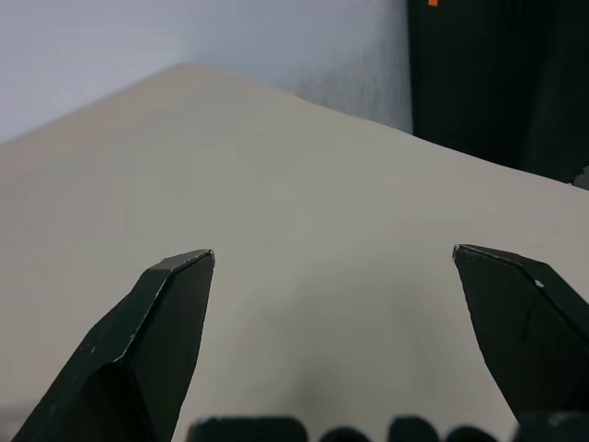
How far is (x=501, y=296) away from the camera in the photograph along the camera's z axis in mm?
82

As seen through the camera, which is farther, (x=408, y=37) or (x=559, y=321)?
(x=408, y=37)

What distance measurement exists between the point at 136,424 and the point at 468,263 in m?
0.09

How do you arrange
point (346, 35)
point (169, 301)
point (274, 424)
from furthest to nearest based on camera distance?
point (346, 35)
point (169, 301)
point (274, 424)

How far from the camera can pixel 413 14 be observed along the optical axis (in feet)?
2.76

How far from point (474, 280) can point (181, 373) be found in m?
0.07

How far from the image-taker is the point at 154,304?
2.66 inches

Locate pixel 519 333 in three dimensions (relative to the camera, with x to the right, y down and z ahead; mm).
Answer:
(48, 23, 75)

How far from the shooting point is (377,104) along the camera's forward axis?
0.95 m

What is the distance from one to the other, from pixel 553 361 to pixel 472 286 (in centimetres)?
3.1

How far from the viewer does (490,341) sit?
85 mm

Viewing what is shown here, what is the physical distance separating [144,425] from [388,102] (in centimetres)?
101.7

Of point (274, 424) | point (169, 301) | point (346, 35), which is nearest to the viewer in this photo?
point (274, 424)

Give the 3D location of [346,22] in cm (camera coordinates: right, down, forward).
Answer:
(12.8, -44.6, 80.5)

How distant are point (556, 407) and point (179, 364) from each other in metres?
0.07

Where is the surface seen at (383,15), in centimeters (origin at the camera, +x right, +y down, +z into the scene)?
(22.1, -48.7, 84.7)

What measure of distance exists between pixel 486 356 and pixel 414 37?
962 mm

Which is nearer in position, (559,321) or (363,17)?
(559,321)

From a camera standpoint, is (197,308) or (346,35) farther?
(346,35)

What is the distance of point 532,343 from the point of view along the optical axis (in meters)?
0.07

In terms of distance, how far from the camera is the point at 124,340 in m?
0.06

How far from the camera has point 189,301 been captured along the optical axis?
0.09 metres

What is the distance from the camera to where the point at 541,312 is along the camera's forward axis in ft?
0.23
